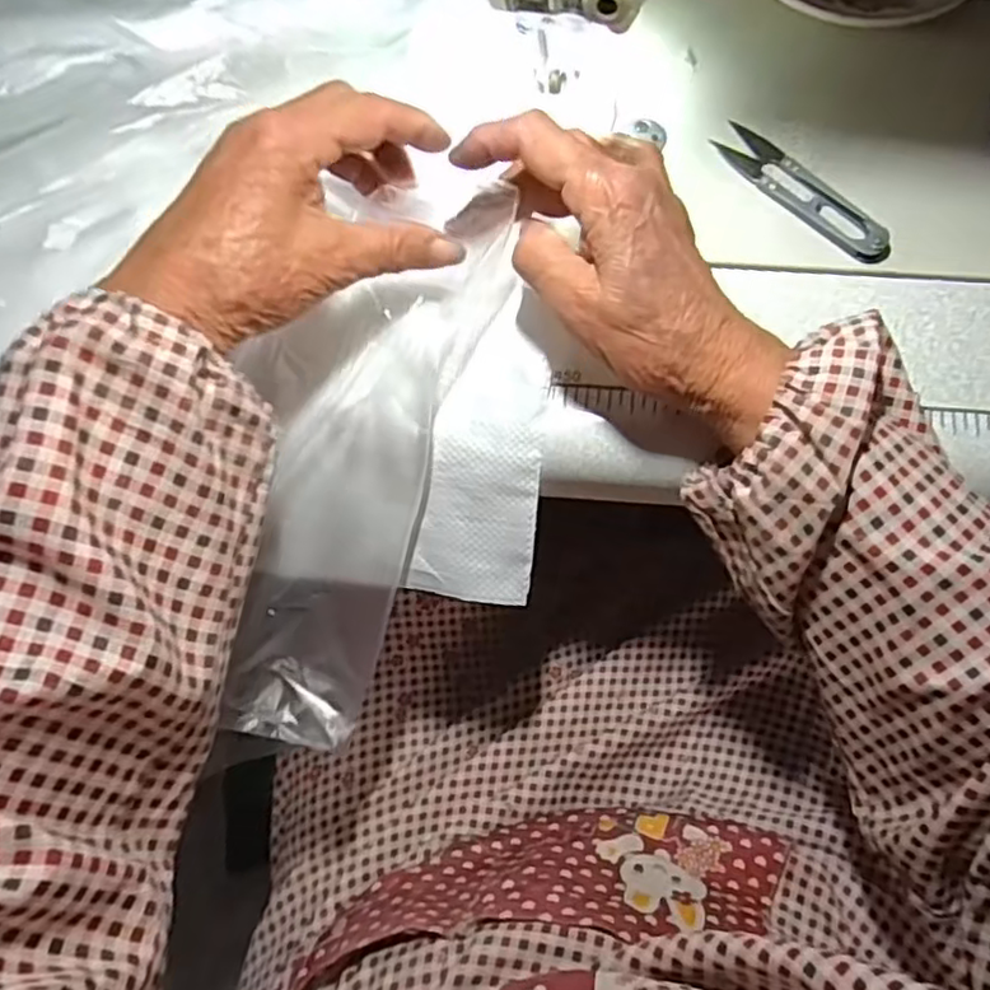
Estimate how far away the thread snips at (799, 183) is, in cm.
37.5
